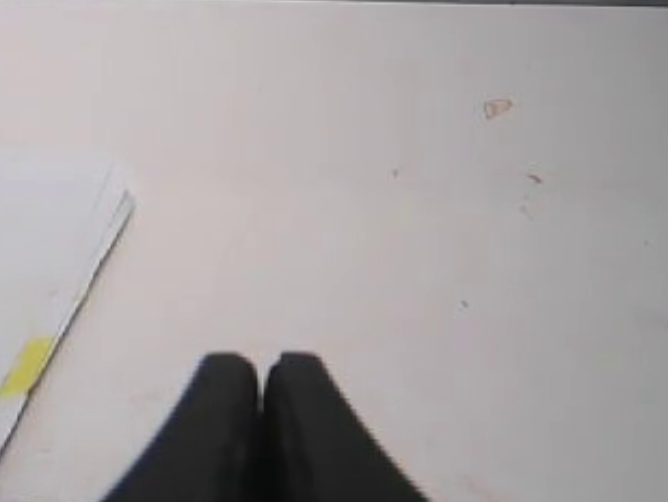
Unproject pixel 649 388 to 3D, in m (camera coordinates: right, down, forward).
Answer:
(0.109, 0.047, 0.389)

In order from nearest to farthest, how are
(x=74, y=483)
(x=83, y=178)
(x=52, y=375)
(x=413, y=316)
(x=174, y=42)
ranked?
(x=74, y=483) → (x=52, y=375) → (x=413, y=316) → (x=83, y=178) → (x=174, y=42)

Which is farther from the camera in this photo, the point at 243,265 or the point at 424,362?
the point at 243,265

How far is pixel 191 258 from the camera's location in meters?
0.441

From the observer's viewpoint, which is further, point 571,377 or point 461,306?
point 461,306

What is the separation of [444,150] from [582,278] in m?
0.109

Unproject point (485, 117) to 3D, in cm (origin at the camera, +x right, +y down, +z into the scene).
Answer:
(7.6, -6.8, 54.6)

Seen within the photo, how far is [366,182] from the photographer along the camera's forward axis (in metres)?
0.492

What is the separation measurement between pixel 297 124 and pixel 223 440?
447 millimetres

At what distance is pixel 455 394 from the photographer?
1.253ft

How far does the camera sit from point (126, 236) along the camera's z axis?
452mm

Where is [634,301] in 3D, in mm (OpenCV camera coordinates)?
(116, 19, 428)

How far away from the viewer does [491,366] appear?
39.4 centimetres

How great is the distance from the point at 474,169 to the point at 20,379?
0.233 meters

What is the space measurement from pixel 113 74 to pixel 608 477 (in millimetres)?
347

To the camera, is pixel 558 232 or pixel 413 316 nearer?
pixel 413 316

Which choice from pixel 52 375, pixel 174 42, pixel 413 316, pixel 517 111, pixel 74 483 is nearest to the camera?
pixel 74 483

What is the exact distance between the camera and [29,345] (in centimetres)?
39.1

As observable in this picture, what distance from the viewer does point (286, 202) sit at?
1.565 feet

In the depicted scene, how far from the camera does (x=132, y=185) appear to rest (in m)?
0.485

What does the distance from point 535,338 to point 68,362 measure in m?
0.173

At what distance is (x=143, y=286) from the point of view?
42.5cm

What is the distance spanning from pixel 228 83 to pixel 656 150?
219 millimetres
